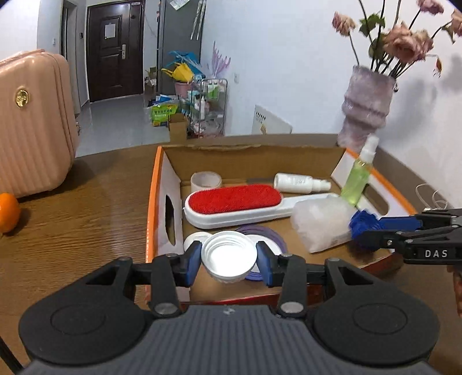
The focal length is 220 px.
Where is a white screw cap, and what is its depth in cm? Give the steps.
Pixel: (228, 257)
Opposite edges: (209, 274), (247, 236)
Size in the image = sqrt((247 - 209)^2 + (274 - 236)^2) = 54 px
Actual size ≈ 3.5 cm
Distance = focal length * actual size / size in the image = 220 * 3.5 / 54 = 14.3 cm
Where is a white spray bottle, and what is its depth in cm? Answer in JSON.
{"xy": [300, 182], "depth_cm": 32.2}
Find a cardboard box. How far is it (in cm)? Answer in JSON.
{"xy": [153, 198], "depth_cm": 19.3}
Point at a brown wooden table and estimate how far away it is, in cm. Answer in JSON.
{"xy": [80, 219], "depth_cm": 24.9}
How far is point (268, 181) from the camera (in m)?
0.353
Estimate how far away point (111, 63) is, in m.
3.197
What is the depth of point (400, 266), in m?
0.216
